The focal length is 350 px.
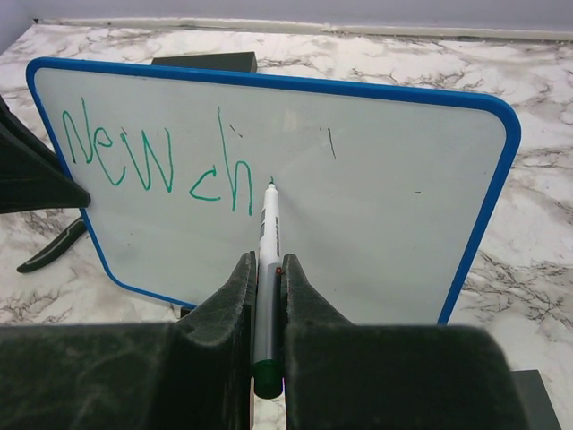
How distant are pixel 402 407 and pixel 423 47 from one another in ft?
1.878

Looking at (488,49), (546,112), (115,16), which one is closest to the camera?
(546,112)

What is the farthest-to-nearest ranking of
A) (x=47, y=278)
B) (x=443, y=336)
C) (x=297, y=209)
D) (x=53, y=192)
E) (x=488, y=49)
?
(x=488, y=49) → (x=47, y=278) → (x=53, y=192) → (x=297, y=209) → (x=443, y=336)

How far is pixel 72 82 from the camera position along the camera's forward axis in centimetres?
22.2

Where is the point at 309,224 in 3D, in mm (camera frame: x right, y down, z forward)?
(13, 4, 231)

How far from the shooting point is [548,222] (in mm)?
344

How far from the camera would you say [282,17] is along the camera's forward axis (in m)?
0.587

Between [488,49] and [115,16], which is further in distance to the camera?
[115,16]

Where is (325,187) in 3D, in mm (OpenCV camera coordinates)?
(22, -18, 212)

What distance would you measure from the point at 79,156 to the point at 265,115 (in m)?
0.154

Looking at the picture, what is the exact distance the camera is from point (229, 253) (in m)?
0.269

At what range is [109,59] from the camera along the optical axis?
58.0 centimetres

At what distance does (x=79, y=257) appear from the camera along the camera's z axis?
0.386 m

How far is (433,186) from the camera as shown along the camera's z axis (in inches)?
7.55

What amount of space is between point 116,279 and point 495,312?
0.348m

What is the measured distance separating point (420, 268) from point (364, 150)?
88 millimetres

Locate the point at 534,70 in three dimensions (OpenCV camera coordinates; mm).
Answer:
(324, -194, 457)

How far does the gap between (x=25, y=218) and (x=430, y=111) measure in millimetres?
471

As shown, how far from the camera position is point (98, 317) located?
0.347m

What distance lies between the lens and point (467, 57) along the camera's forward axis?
48.5cm

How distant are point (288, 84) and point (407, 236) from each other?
11.3cm

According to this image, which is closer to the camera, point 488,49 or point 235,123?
point 235,123

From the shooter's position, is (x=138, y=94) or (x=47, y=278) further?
(x=47, y=278)
